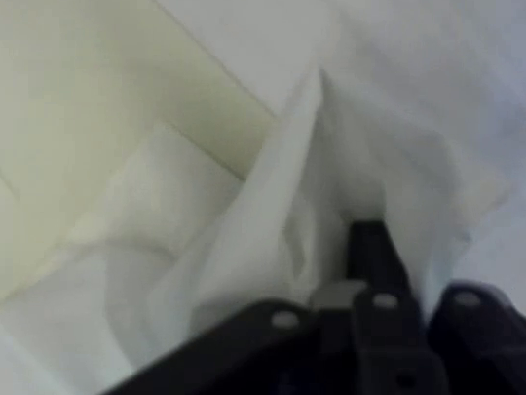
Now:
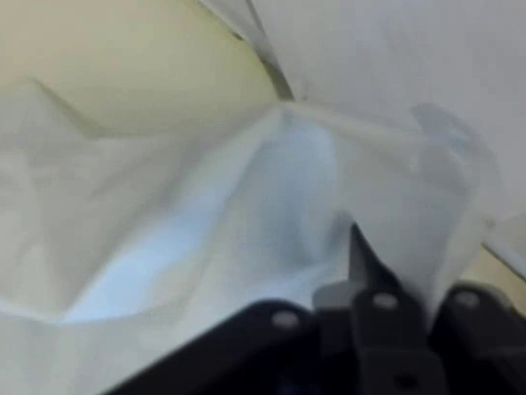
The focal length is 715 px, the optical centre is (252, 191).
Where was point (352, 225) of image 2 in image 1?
moved
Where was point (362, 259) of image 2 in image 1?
on the gripper
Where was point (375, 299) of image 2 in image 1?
on the gripper
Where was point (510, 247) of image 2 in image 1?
out of view
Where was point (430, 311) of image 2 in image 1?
on the gripper
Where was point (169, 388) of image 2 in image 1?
on the gripper
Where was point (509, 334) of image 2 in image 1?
on the gripper
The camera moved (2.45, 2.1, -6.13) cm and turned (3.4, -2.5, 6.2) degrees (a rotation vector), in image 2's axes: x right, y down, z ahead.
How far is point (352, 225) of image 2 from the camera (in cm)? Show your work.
Match in image 1: it moved, so can't triangulate
Depth by eye ≈ 16.3 cm
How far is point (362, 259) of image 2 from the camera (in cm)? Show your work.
Match in image 1: it moves with the camera, so can't triangulate
Depth by eye ≈ 15.2 cm
